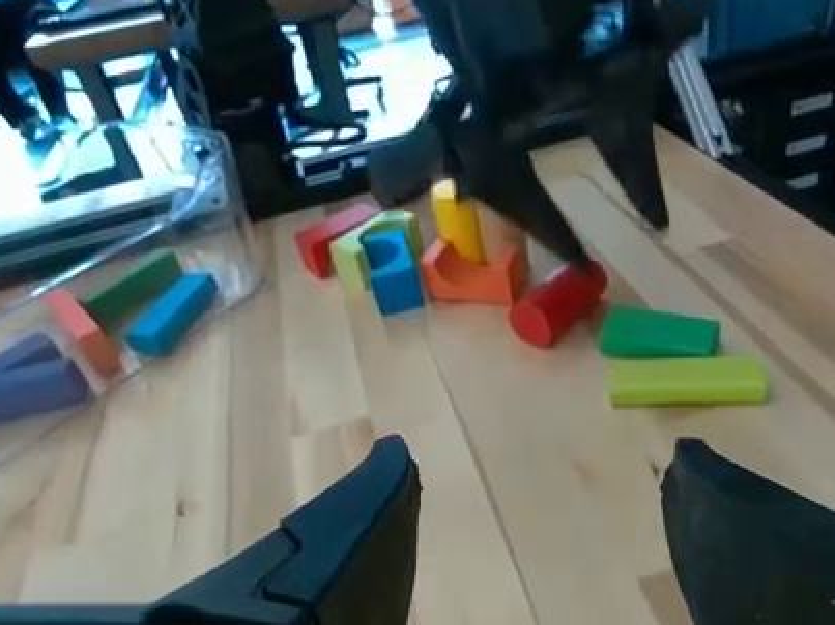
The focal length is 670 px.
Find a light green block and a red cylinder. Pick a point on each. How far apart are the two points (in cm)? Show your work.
Light green block: at (684, 381), depth ≈ 33.3 cm
Red cylinder: at (560, 301), depth ≈ 38.7 cm
Gap across the image ≈ 7.1 cm
Depth gap = 38.7 - 33.3 = 5.4 cm
Straight-line distance = √(gap across the image² + depth gap²) = √(7.1² + 5.4²) = 8.9 cm
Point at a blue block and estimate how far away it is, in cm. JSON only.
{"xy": [164, 323], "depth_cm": 44.3}
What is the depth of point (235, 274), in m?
0.48
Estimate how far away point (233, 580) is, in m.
0.06
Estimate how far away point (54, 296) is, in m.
0.39
